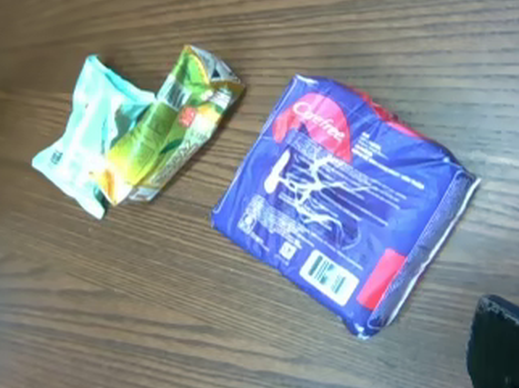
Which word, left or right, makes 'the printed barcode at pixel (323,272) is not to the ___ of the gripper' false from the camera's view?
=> right
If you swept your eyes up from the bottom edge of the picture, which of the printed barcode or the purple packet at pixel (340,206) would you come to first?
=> the printed barcode
